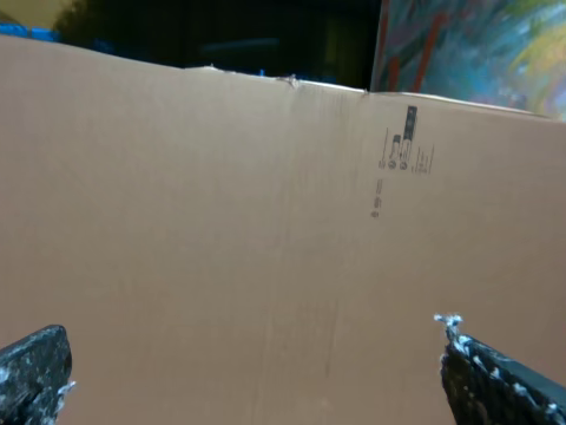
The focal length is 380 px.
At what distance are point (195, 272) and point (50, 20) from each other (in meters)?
2.137

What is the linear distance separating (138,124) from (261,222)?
283 mm

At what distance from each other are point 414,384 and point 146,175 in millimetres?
721

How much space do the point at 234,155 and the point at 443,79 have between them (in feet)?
4.650

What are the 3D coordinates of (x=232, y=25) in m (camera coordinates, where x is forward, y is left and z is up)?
(2.285, 0.304, 1.125)

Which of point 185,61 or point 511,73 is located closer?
point 511,73

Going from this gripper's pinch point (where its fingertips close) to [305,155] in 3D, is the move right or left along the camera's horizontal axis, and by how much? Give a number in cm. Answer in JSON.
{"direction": "right", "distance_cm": 4.8}

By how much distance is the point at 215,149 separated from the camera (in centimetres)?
69.3

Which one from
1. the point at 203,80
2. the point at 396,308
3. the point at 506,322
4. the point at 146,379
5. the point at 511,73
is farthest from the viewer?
the point at 511,73

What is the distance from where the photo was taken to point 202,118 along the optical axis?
0.680m

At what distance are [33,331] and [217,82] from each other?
0.560 m

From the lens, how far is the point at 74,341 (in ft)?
2.248

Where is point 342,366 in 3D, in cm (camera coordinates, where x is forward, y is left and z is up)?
(81.5, -12.4, -32.5)

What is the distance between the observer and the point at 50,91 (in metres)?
0.620

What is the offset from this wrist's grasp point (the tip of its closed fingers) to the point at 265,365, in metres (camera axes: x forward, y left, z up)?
(0.681, 0.030, -0.276)

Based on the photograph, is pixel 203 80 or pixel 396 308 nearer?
pixel 203 80

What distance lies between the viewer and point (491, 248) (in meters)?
0.843

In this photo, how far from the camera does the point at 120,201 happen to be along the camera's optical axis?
670mm

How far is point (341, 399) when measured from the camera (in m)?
0.826

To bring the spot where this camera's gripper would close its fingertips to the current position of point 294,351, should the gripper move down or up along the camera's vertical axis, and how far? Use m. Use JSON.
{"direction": "down", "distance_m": 0.250}

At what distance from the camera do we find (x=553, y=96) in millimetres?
1211

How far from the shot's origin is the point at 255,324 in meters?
0.759

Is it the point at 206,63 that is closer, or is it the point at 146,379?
the point at 146,379

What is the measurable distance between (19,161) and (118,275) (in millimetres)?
258

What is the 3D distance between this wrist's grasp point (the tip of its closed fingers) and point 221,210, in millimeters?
628

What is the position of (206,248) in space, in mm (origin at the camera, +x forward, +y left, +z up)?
(716, 144, -68)

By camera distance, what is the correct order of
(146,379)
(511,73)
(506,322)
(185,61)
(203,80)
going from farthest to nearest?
(185,61) → (511,73) → (506,322) → (146,379) → (203,80)
